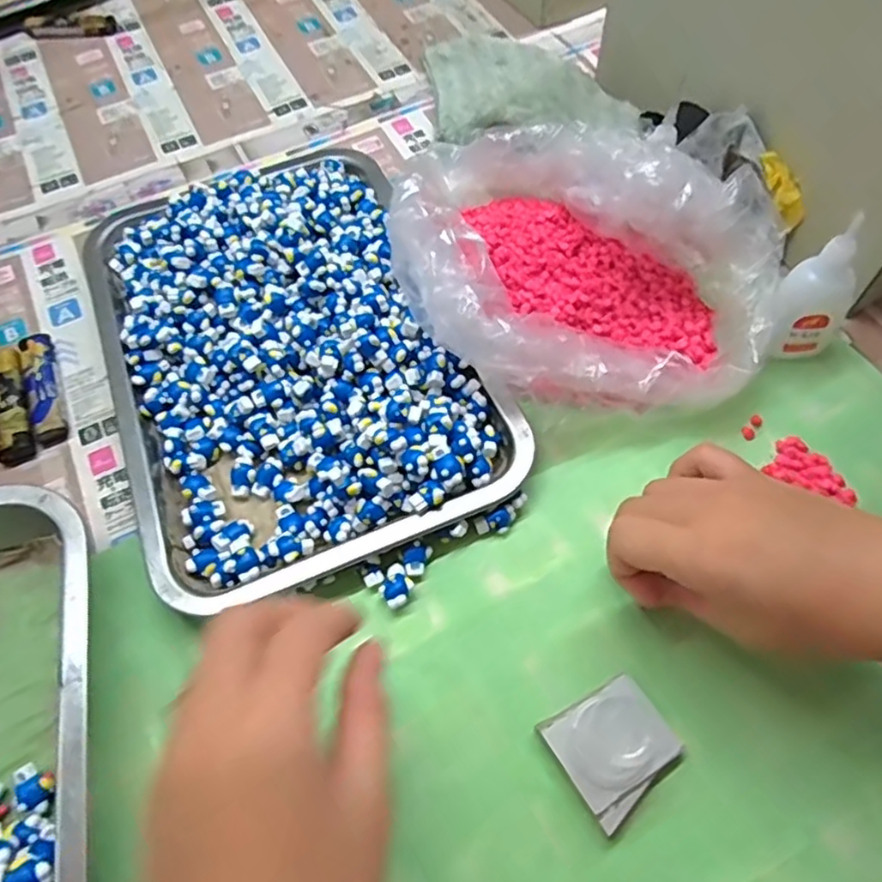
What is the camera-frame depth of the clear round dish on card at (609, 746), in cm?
29.1
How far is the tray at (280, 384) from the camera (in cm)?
40.0
